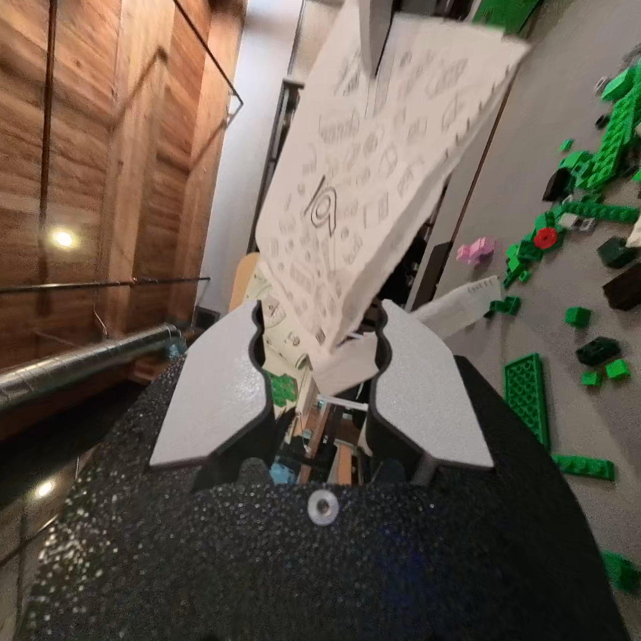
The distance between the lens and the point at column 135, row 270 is 2.90 meters.
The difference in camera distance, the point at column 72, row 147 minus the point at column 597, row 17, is 2.06 meters.
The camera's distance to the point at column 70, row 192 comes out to 2.39 meters.
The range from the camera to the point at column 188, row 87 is 3.36 meters.
